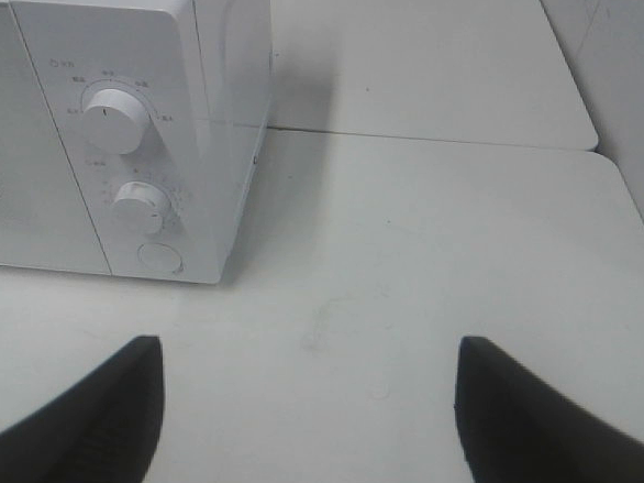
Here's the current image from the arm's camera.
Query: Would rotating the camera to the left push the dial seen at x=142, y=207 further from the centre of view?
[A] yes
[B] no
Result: B
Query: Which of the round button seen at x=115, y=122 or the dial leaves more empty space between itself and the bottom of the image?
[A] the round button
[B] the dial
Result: A
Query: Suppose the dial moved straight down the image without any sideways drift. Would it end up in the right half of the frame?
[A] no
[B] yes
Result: A
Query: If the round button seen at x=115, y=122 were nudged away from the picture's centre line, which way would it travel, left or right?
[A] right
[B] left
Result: B
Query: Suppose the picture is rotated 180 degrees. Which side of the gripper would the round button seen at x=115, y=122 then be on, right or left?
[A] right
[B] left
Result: A
